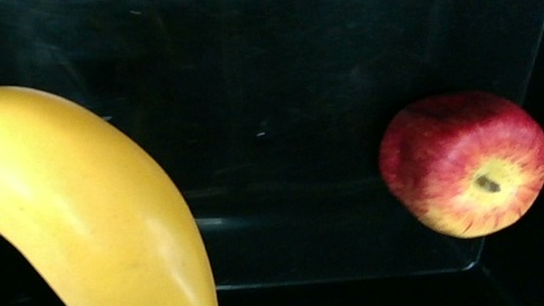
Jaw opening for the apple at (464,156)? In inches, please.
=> 2.9 inches
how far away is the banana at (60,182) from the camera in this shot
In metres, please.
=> 0.109 metres
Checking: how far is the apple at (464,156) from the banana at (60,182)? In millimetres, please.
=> 186 millimetres
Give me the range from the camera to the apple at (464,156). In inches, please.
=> 8.8 inches
